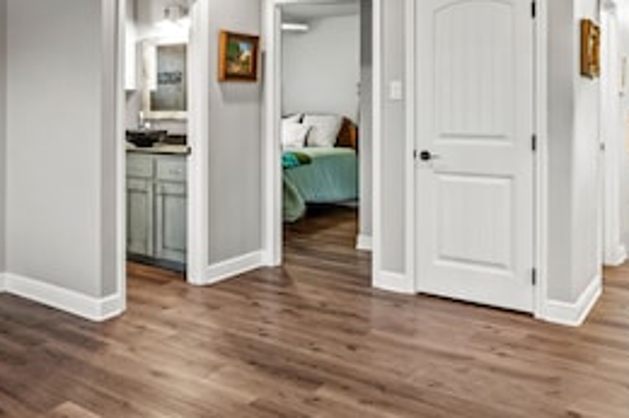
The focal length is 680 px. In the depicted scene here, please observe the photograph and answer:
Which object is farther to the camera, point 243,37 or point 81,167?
point 243,37

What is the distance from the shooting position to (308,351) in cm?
359

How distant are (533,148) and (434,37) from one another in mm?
912

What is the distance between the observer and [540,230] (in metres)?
4.26

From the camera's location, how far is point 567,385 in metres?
3.38

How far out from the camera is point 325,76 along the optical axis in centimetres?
873

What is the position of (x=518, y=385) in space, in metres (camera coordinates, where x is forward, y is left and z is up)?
(3.35, -0.86, -0.75)

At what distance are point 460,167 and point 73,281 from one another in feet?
8.17

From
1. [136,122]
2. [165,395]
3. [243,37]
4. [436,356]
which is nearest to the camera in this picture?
[165,395]

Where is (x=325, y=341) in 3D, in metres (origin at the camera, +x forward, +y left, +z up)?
(3.74, -0.02, -0.67)

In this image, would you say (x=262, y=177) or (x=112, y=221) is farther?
(x=262, y=177)

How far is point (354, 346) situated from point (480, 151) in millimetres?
1510

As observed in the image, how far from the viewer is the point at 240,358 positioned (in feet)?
11.3

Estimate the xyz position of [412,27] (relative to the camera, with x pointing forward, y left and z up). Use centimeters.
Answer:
(447, -62, 120)

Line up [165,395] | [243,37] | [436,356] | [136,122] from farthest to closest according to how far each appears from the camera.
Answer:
[136,122]
[243,37]
[436,356]
[165,395]

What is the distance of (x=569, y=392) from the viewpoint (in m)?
3.31

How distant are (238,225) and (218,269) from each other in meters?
0.37

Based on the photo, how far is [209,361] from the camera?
3.39 meters

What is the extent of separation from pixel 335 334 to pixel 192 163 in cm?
148

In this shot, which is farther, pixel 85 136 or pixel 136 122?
pixel 136 122

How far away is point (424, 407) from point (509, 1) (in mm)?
2439

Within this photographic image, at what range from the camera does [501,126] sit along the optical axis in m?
4.31

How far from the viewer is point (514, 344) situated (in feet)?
12.7
